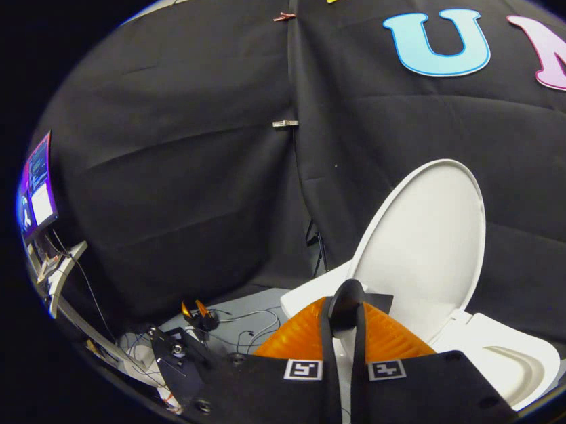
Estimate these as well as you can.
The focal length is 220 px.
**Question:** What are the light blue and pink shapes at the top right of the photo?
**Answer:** They are large decorative letters, including a blue U.

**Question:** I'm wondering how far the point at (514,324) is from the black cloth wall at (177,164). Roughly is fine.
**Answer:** 1418 mm

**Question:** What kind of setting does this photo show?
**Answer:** It shows an indoor workspace enclosed by dark fabric, with a screen and cables off to the left.

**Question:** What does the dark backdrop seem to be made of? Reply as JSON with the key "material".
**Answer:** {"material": "fabric"}

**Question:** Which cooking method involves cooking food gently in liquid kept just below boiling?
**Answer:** Simmering

